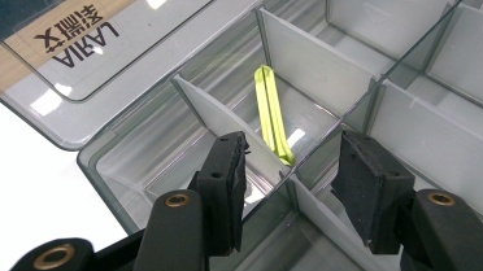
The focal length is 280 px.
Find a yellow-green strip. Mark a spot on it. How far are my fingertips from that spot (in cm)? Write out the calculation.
Where the fingertips would meet: pixel (299, 160), depth ~ 11.2 cm
Yellow-green strip: pixel (272, 113), depth ~ 12.8 cm
Ahead = object depth - fingertip depth = 12.8 - 11.2 = 1.6 cm
Right of the fingertips ~ -1.1 cm
Down from the fingertips ~ -2.1 cm
Total distance = sqrt(ahead**2 + right**2 + down**2) = sqrt(1.6**2 + (-1.1)**2 + (-2.1)**2) = 2.9 cm
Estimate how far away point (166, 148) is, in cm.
14.7
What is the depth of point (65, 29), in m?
0.20
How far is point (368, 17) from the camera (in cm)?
14.7
